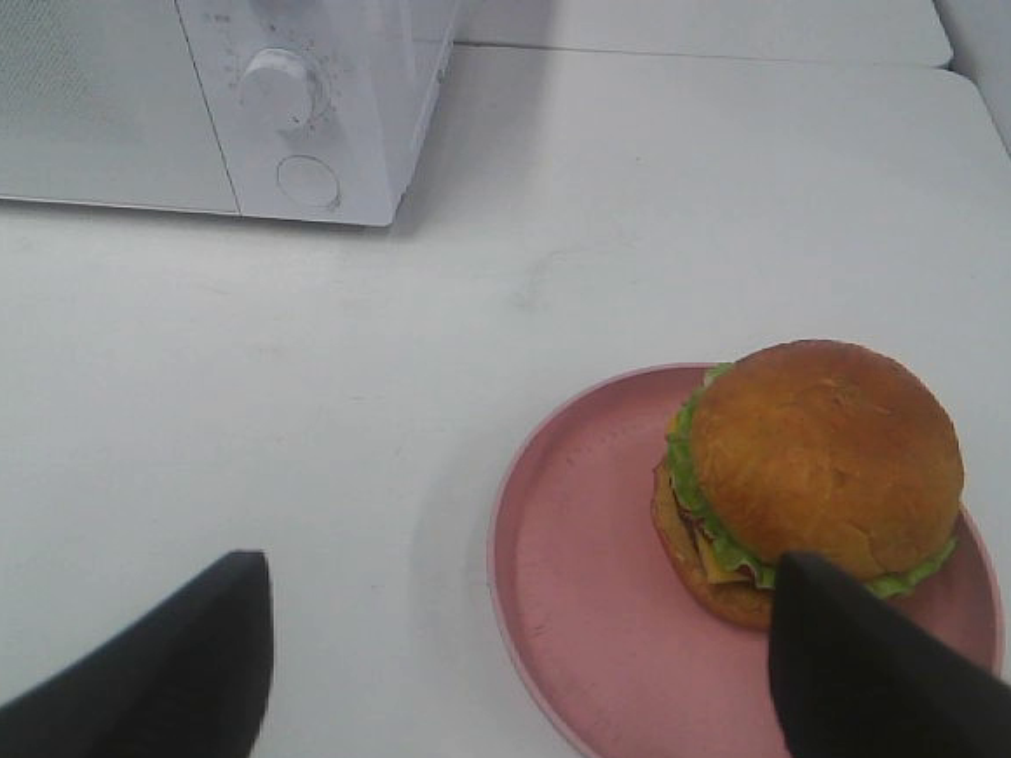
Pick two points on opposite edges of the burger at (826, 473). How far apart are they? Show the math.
Physical size ≈ 12.3 cm
Edges: (654, 516), (957, 441)
Size in pixels = √((957 − 654)² + (516 − 441)²) = 312 px
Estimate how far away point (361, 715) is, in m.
0.35
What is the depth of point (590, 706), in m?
0.35
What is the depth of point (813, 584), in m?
0.11
